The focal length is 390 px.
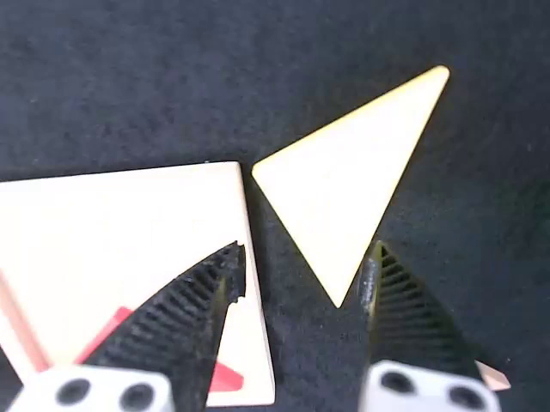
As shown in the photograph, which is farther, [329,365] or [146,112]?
[329,365]

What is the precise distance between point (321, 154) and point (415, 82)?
0.04 metres

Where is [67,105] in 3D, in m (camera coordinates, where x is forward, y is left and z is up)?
(0.136, 0.070, 0.033)

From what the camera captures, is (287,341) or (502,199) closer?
(502,199)

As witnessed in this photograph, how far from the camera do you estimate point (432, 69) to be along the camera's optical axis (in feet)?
0.41

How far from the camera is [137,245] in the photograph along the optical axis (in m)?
0.16

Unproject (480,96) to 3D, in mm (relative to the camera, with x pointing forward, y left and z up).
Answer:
(128, -69, 34)

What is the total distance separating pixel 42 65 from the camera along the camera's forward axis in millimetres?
131

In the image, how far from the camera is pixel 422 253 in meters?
0.15

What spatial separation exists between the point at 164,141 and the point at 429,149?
93 mm

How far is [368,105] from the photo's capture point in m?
0.13

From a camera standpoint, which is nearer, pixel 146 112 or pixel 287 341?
pixel 146 112

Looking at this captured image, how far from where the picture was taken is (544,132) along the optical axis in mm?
132

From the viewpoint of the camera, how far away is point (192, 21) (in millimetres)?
122

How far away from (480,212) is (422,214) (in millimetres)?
21

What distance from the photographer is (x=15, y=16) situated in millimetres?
125

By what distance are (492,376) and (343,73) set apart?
0.15 meters
